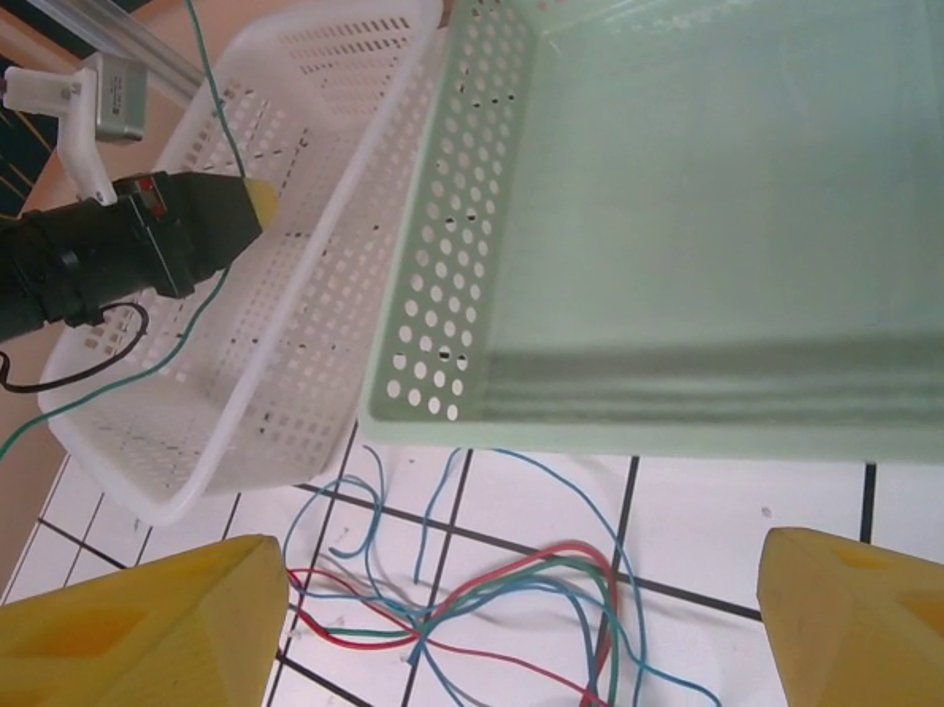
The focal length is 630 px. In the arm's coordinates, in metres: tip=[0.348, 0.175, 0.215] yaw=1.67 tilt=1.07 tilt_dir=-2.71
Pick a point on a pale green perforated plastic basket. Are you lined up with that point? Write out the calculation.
Pale green perforated plastic basket: pixel (706, 227)
Where the gripper would land, going straight down: (793, 634)
Gap right in the image: about 0.002 m
Gap up in the image: about 0.192 m
Image right, in the arm's axes = (cos(yaw), sin(yaw)) = (cos(1.67), sin(1.67)) = (-0.099, 0.995)
Image up, in the arm's axes = (-sin(yaw), cos(yaw)) = (-0.995, -0.099)
Move = gap right * image right + gap up * image up = 0.002 * (-0.099, 0.995) + 0.192 * (-0.995, -0.099) = (-0.191, -0.017) m
New position = tip + move = (0.348, 0.175) + (-0.191, -0.017) = (0.157, 0.158) m
Length of the move = sqrt((-0.191)^2 + (-0.017)^2) = 0.192 m
Lined up (within 0.02 m)? 0.192 >= 0.02, so no
